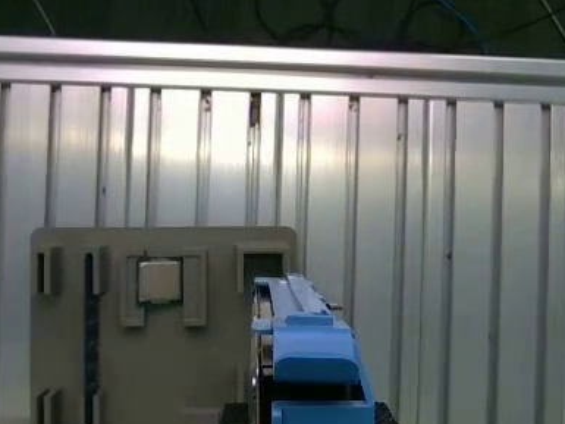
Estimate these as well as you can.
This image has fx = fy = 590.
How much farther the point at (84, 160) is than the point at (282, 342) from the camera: 33 centimeters.
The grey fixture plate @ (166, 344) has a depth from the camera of 45 centimeters.
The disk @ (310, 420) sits 12 centimeters from the camera.
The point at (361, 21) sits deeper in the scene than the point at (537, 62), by 84 centimeters.
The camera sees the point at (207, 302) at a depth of 45 centimeters.
